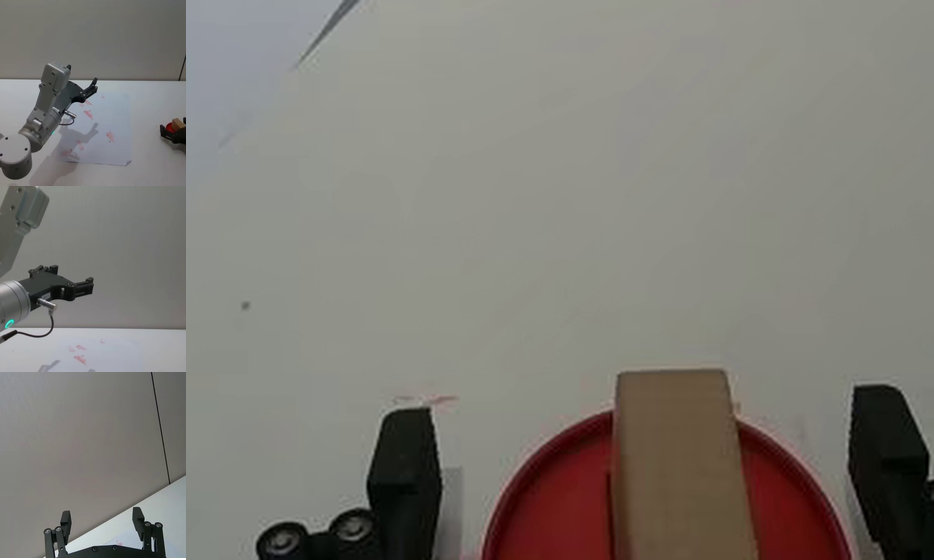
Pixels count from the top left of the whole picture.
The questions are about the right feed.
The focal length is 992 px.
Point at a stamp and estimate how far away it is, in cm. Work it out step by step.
Pixel: (687, 505)
Endpoints: (613, 507), (746, 498)
Size in the image = sqrt((746 - 613)^2 + (507 - 498)^2) = 133 px
Actual size: about 2.1 cm
Depth = focal length * actual size / size in the image = 992 * 2.1 / 133 = 15.7 cm
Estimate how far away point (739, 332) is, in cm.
21.7
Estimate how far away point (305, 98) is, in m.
0.262
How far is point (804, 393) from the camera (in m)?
0.207
